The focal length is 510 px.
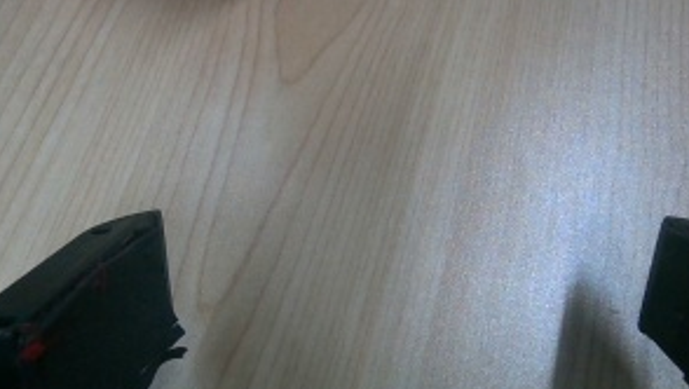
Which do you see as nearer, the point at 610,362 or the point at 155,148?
the point at 610,362

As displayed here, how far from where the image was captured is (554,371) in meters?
0.099

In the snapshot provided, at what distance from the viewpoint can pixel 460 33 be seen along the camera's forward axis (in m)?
0.133

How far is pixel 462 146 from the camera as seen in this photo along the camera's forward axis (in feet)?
0.395

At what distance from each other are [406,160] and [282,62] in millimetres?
42

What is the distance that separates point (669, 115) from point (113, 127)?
0.444ft

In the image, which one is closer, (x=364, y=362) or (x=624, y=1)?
(x=364, y=362)

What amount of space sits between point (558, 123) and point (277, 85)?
0.228ft

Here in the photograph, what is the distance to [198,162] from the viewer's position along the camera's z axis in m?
0.123

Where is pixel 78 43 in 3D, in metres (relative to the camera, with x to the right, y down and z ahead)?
(-0.071, -0.040, 0.139)

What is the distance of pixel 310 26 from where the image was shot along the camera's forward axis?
0.449 ft

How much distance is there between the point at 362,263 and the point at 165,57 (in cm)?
7.6

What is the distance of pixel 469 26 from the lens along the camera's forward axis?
13.4 centimetres

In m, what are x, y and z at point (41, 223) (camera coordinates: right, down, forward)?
(-0.070, 0.007, 0.119)

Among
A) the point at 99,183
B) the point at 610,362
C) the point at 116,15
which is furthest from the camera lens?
the point at 116,15

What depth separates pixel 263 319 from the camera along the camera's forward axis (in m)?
0.107

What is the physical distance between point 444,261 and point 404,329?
1.7 centimetres

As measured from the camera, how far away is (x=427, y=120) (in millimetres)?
124

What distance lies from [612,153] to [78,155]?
0.128 meters

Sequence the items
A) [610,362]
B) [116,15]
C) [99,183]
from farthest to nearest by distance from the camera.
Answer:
1. [116,15]
2. [99,183]
3. [610,362]

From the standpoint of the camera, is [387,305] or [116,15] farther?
[116,15]

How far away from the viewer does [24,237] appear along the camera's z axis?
11.8 cm

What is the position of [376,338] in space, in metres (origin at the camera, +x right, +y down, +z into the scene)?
(0.007, 0.030, 0.104)
